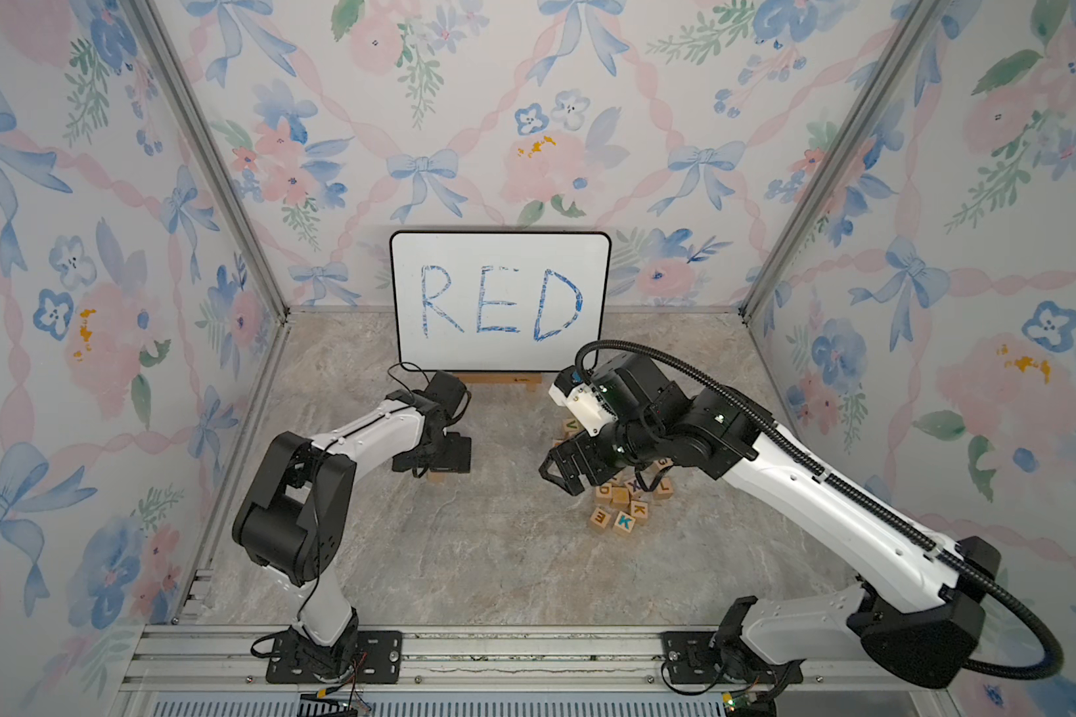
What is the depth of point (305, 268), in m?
1.174
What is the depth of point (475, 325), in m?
1.000
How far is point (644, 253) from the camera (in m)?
1.147
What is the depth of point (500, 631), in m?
0.790
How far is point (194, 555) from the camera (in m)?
0.906
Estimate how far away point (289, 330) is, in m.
1.224
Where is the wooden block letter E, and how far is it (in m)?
(600, 518), 0.875 m
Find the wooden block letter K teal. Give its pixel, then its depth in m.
(623, 524), 0.869 m
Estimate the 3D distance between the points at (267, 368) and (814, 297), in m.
1.235
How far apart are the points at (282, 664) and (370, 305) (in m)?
0.801
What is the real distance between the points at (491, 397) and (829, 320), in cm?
70.8
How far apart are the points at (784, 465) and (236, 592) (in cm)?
83.7
